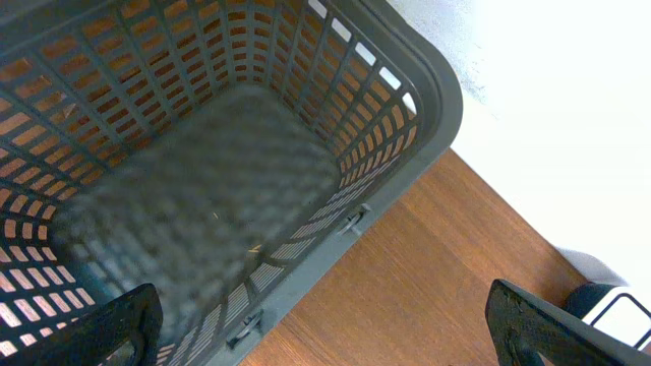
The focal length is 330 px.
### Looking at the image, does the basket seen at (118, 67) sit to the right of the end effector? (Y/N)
N.

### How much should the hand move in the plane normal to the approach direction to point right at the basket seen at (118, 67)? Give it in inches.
Left by 8.3 in, up by 1.3 in.

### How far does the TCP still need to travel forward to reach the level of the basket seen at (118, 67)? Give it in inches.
Roughly 10.9 in.

